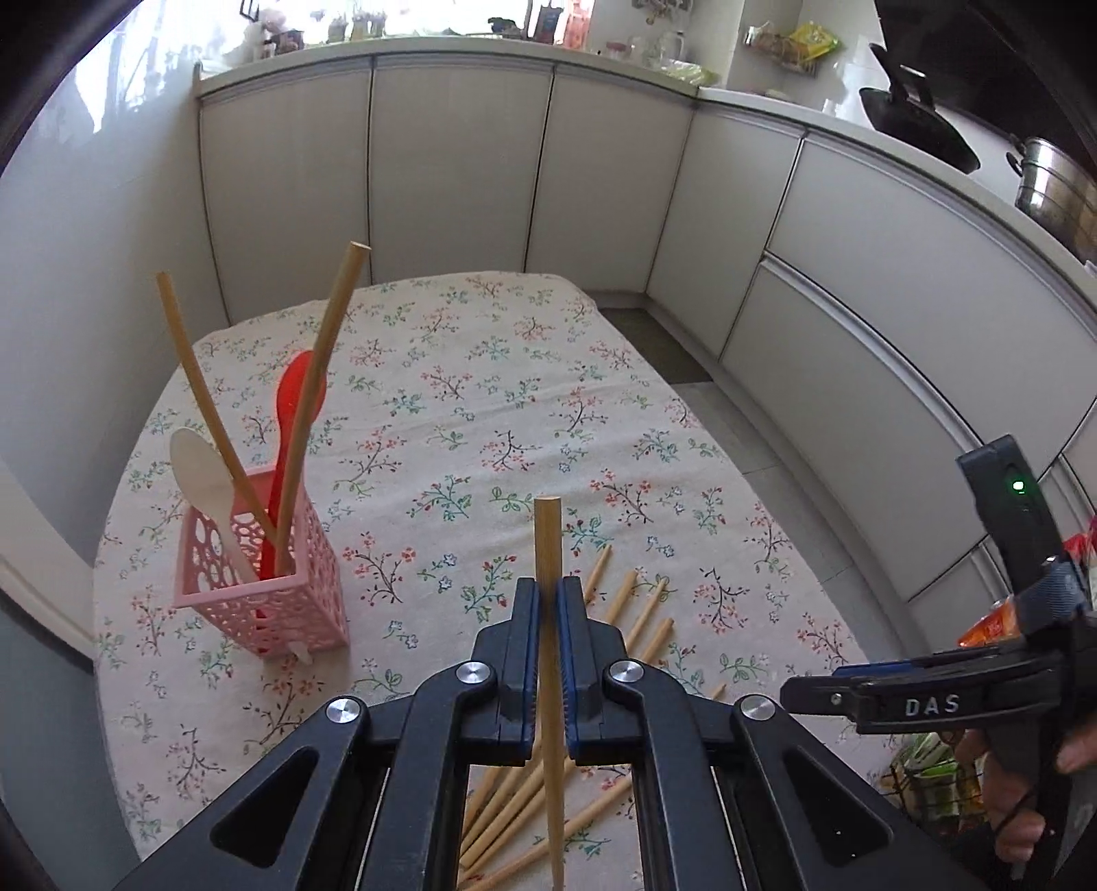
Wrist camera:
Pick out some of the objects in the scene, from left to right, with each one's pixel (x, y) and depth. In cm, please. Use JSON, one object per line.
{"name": "white spoon", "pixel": [201, 475], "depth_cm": 16.4}
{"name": "red spoon", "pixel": [291, 381], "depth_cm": 18.3}
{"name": "pink plastic basket", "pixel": [305, 605], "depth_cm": 18.2}
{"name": "dark floor mat", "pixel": [671, 361], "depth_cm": 112.6}

